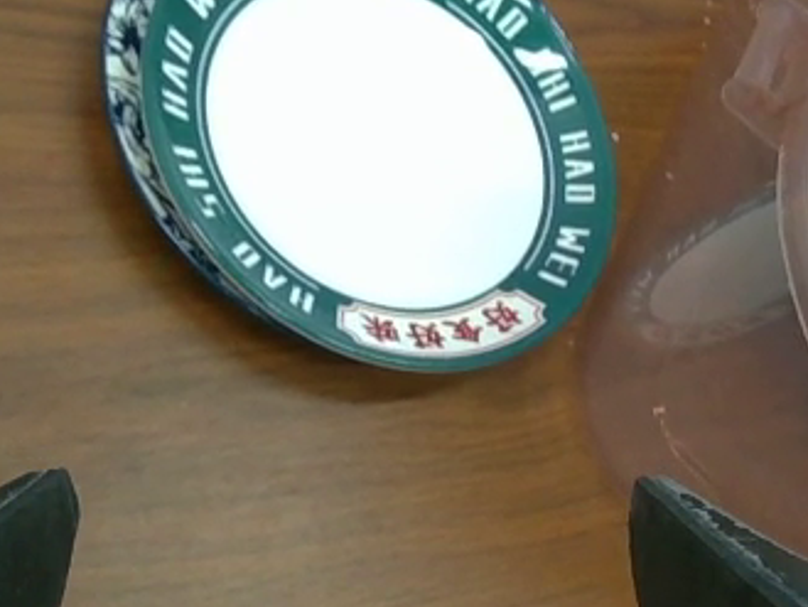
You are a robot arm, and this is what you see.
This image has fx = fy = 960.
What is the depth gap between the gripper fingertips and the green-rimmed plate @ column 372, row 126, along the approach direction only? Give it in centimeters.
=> About 24.5 cm.
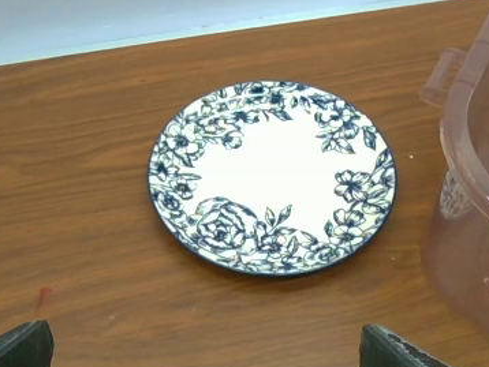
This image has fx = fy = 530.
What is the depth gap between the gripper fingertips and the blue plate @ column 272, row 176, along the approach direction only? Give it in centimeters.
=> About 28.7 cm.
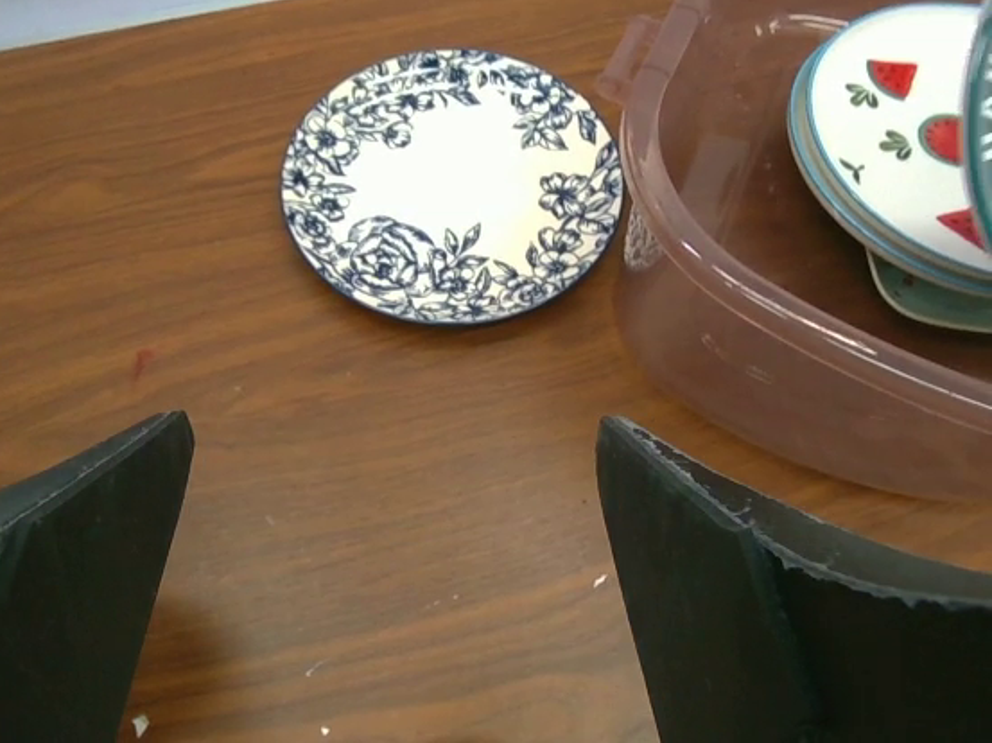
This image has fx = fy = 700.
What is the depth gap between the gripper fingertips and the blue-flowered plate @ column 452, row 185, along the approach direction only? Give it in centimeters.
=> About 28.5 cm.
